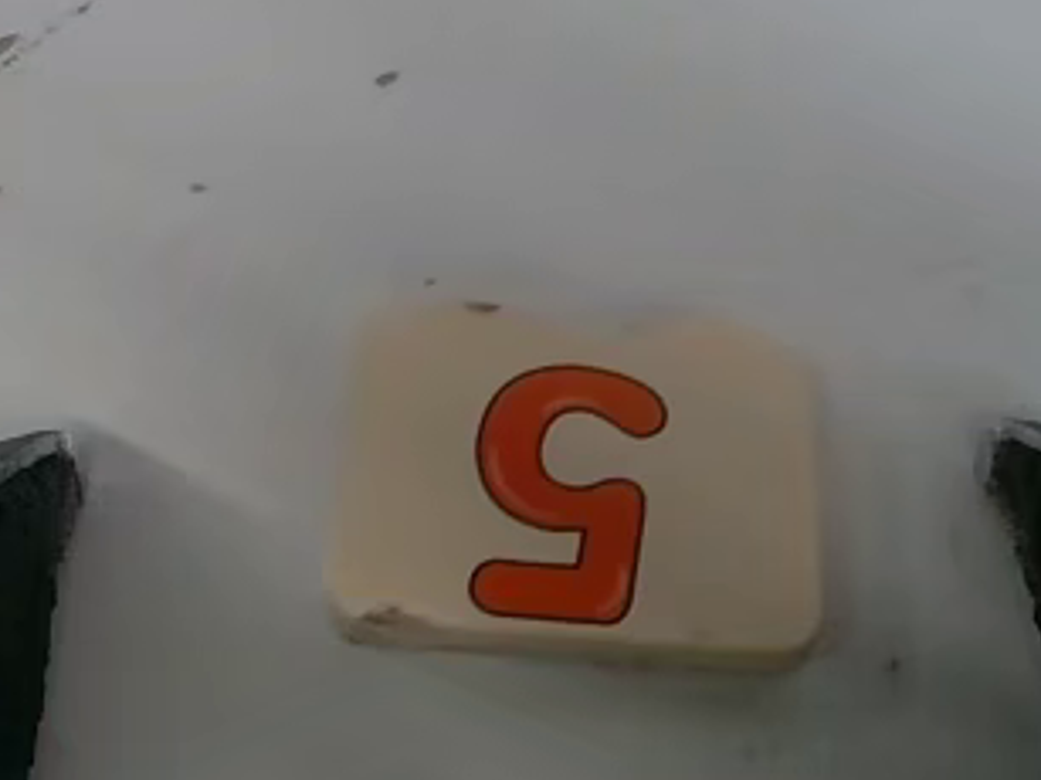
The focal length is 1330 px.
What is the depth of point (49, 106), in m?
0.125
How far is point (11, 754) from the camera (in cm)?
8.8
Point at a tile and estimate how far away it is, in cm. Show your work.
Location: (557, 486)
Edge pixels: (342, 469), (816, 500)
Apparent size = sqrt((816 - 342)**2 + (500 - 469)**2) = 475 px
Actual size ~ 3.5 cm
Distance = focal length * actual size / apparent size = 1330 * 3.5 / 475 = 9.8 cm
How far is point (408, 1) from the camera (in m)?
0.131
